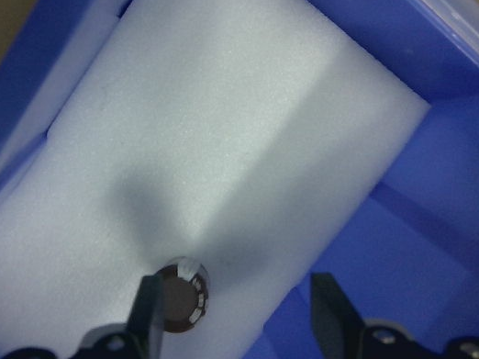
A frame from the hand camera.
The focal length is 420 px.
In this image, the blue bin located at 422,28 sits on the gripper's right.
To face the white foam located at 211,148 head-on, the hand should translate 0.8 centimetres left and 4.5 centimetres up.
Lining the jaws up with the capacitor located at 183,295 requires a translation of 1.8 centimetres left and 1.1 centimetres up.
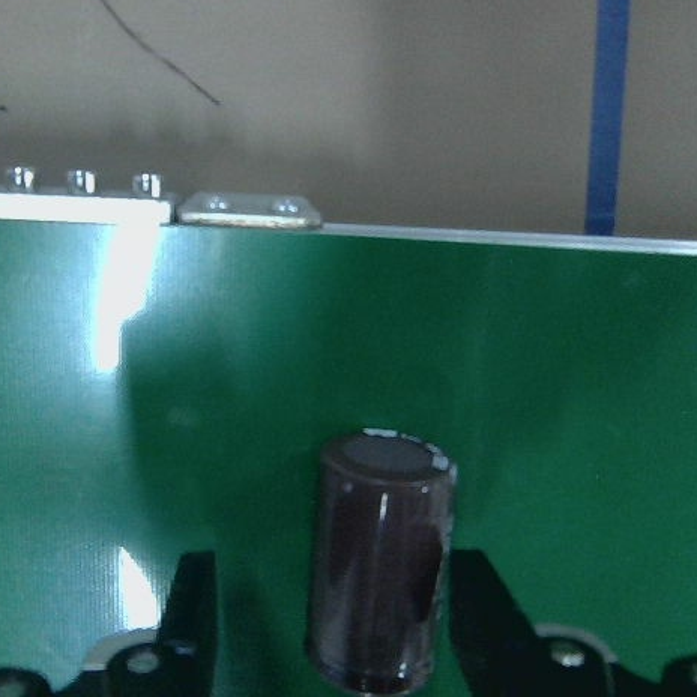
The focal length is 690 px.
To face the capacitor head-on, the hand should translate 0.9 centimetres right and 1.2 centimetres up.
